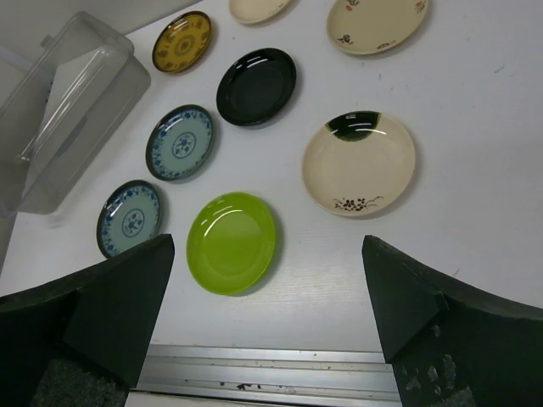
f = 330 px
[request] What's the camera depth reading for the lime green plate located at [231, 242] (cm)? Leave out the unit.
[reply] 49.8
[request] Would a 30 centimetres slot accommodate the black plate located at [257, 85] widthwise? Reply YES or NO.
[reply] YES
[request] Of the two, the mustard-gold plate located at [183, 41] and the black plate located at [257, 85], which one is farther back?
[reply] mustard-gold plate
